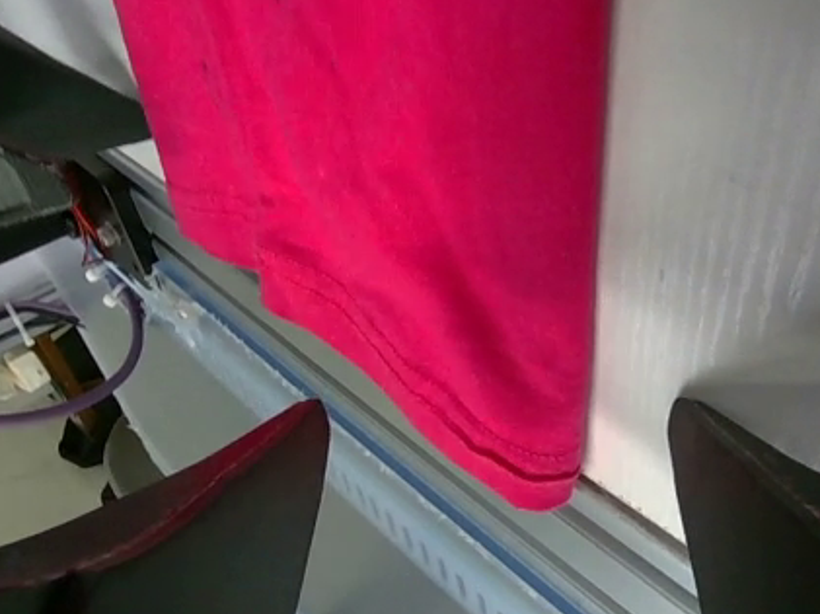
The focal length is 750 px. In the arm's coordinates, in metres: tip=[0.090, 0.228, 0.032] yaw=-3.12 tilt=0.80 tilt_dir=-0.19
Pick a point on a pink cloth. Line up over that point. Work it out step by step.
Pink cloth: at (367, 36)
Going straight down, the gripper lands at: (572, 351)
Gap right in the image ≈ -0.057 m
Gap up in the image ≈ 0.053 m
Image right, in the arm's axes = (cos(yaw), sin(yaw)) = (cos(-3.12), sin(-3.12)) = (-1.000, -0.022)
Image up, in the arm's axes = (-sin(yaw), cos(yaw)) = (0.022, -1.000)
Move = gap right × image right + gap up × image up = -0.057 × (-1.000, -0.022) + 0.053 × (0.022, -1.000) = (0.058, -0.052) m
Goal = tip + move = (0.090, 0.228) + (0.058, -0.052) = (0.148, 0.176) m
Length of the move = √(0.058² + (-0.052)²) = 0.078 m
Already lined up (within 0.02 m)? 0.078 ≥ 0.02, so no
